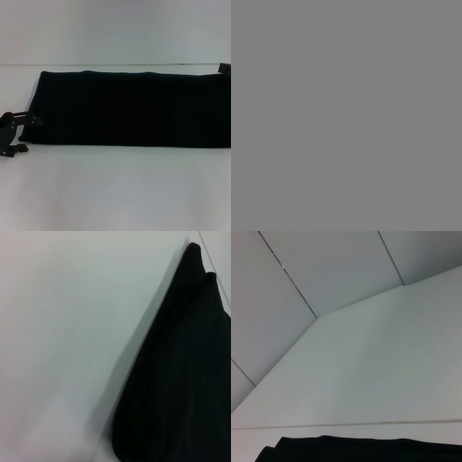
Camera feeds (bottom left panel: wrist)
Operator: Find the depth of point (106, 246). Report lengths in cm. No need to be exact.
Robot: Approximately 21 centimeters
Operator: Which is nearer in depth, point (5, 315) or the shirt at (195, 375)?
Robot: Point (5, 315)
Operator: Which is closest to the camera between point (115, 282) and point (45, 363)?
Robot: Point (45, 363)
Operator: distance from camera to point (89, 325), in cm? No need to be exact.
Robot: Approximately 19 centimeters
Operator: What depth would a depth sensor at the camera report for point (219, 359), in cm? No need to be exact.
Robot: Approximately 35 centimeters
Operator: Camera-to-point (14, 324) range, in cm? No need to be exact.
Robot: Approximately 15 centimeters
